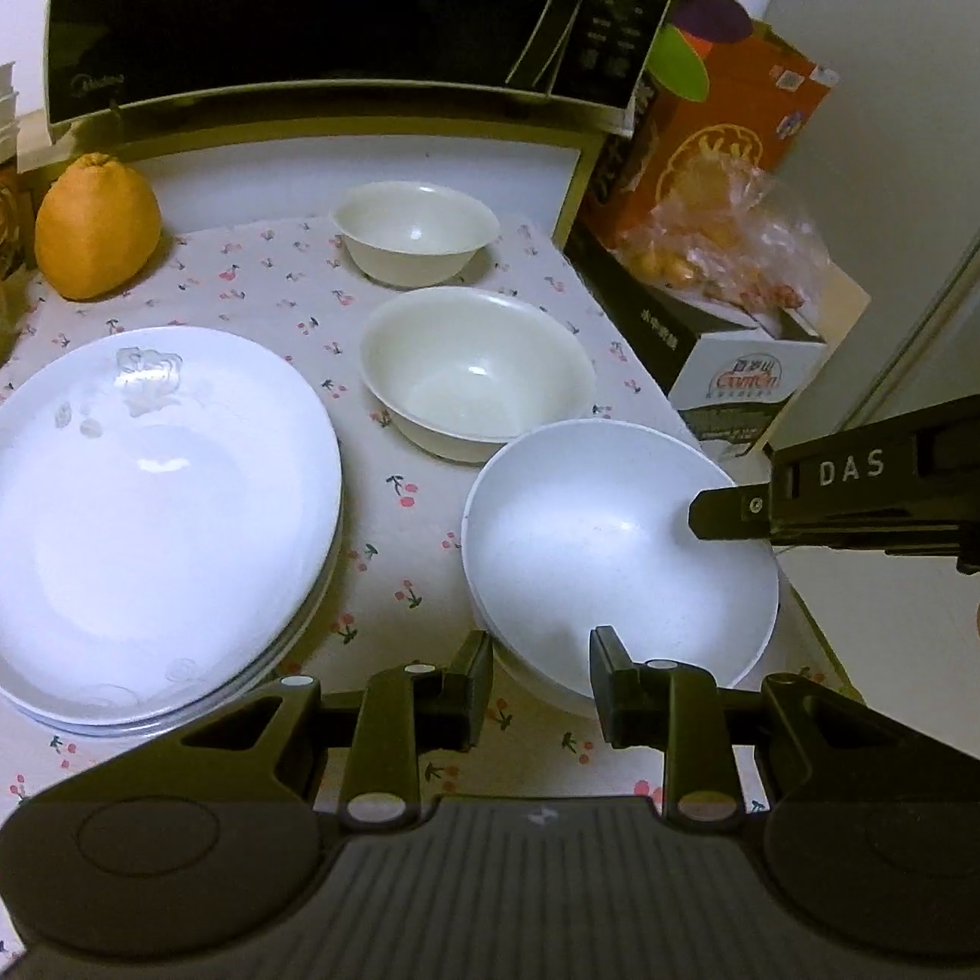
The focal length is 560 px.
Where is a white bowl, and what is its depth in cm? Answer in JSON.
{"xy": [467, 369], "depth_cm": 29.4}
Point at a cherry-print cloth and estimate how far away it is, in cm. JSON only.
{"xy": [279, 283], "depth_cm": 30.6}
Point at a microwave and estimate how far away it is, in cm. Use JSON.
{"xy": [538, 42], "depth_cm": 28.3}
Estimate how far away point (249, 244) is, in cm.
32.5
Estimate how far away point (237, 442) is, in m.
0.21
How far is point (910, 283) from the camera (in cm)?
52.7
